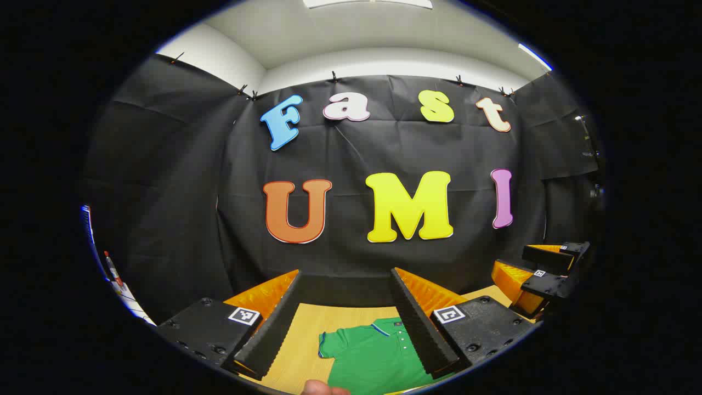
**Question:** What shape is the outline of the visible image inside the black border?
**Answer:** It is a rounded oval, cut off at the top and bottom.

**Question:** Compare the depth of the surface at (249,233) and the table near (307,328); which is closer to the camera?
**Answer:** The nearer one is the table near (307,328).

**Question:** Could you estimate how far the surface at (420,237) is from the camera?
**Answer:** Maybe 39.5 centimeters.

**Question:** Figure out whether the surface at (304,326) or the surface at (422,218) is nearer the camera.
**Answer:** I'd say the surface at (304,326).

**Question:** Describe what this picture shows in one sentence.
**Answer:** A fisheye view past black and orange gripper jaws shows a green shirt on a light wooden surface, with colourful letters on a black cloth backdrop behind it.

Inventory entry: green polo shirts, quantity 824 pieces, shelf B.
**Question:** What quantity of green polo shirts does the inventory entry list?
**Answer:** 824 pieces

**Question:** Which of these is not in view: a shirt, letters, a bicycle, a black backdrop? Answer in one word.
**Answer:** Bicycle

